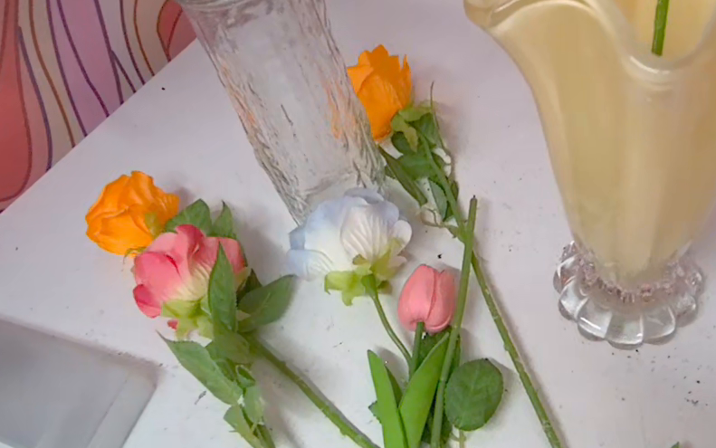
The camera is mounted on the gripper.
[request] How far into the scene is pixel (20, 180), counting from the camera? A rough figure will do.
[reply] Looks like 71 cm.
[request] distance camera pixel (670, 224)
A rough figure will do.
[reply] Looks like 28 cm.
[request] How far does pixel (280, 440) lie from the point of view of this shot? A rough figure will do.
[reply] The camera is 40 cm from pixel (280, 440).
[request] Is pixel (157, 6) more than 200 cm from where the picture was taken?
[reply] no
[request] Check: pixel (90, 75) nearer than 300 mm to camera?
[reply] no
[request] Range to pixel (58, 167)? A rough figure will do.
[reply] The camera is 66 cm from pixel (58, 167).
